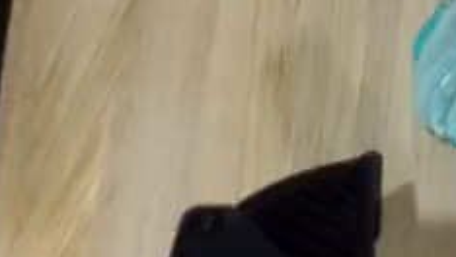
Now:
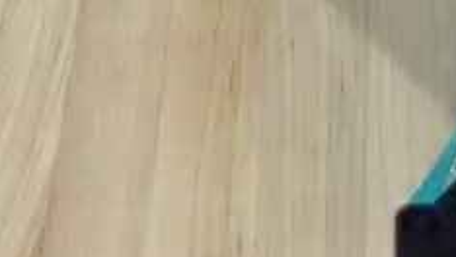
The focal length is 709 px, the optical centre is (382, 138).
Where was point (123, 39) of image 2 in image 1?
out of view
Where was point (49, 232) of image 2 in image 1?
out of view
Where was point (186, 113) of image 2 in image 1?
out of view
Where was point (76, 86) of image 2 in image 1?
out of view
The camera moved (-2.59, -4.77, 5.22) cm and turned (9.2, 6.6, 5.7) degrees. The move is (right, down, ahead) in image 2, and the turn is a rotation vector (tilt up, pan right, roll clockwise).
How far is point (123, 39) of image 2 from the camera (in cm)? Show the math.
Match in image 1: out of view, so can't triangulate
Estimated depth ≈ 32.6 cm
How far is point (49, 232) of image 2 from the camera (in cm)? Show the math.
Match in image 1: out of view, so can't triangulate
Estimated depth ≈ 29.9 cm
